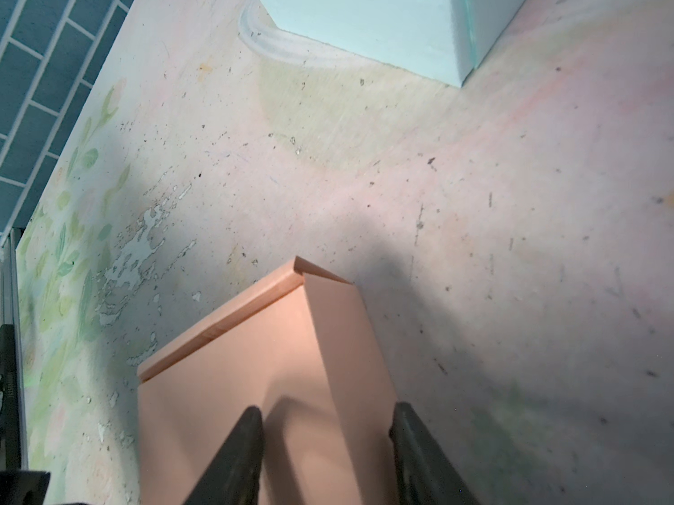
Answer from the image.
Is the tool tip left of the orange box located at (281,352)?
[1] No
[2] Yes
1
